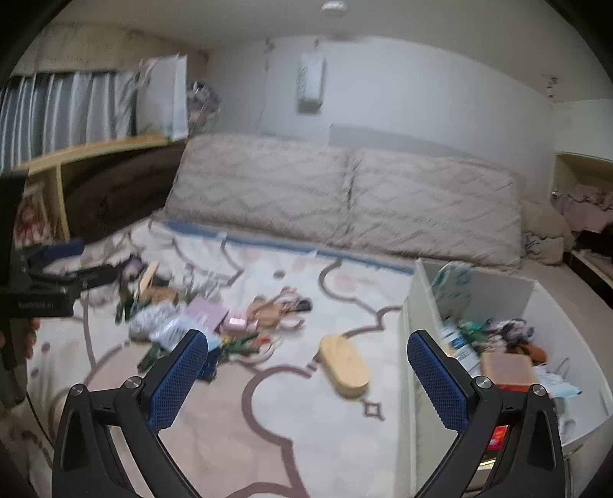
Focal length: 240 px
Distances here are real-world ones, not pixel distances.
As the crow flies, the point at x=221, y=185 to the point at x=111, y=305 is 53.6 centimetres.
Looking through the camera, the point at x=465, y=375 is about 6.7 centimetres away.
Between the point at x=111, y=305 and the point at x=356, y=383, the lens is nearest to the point at x=356, y=383.
